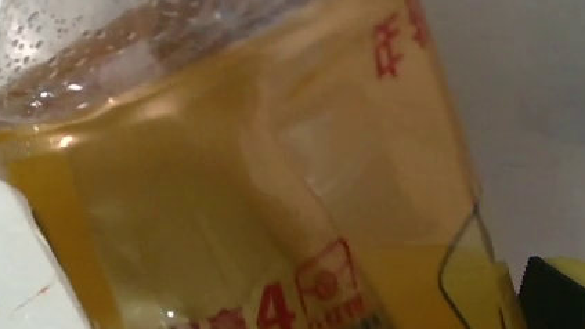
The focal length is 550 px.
**Question:** With depth held fixed, what translation aligns the gripper with the bottle @ <208, 96>?
A: 0.5 cm to the left, 4.8 cm up
B: 0.5 cm to the left, 4.8 cm down
**Answer:** A

**Question:** Report the depth value at the bottle @ <208, 96>.
A: 5.3 cm
B: 7.4 cm
C: 3.7 cm
D: 2.6 cm
**Answer:** A

